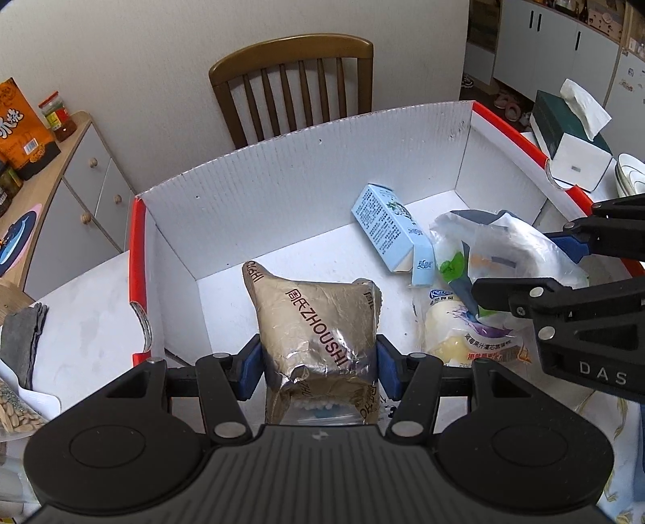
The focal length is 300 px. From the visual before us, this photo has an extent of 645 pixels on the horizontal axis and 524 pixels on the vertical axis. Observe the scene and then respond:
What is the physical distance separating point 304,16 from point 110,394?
92.0cm

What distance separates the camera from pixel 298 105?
838 mm

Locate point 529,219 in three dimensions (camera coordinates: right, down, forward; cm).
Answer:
(17.0, -4.0, 19.7)

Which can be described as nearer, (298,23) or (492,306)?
(492,306)

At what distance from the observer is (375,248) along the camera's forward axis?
0.26 metres

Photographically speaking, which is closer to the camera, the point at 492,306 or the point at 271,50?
the point at 492,306

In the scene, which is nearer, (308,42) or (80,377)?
(80,377)

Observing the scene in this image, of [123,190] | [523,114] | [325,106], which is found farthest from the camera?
[523,114]

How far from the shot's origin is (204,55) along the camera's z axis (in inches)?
24.27

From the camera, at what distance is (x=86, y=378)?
0.694 feet

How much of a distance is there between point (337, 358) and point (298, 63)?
87.0 cm

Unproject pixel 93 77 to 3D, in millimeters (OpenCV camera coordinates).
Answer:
(-597, -505, 506)

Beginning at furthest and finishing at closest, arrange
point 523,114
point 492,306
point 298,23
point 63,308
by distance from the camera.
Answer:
point 523,114, point 298,23, point 63,308, point 492,306

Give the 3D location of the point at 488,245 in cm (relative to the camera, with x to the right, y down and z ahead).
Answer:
(8.9, -1.2, 13.9)

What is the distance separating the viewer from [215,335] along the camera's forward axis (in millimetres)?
229

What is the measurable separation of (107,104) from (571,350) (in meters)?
0.97

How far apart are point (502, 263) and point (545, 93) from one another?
1.324 ft

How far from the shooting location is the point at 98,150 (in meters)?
0.61

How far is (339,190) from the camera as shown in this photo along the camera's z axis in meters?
0.24

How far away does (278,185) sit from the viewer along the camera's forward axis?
213mm

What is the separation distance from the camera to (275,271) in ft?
0.84

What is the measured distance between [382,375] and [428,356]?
26mm

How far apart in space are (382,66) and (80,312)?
103.6cm
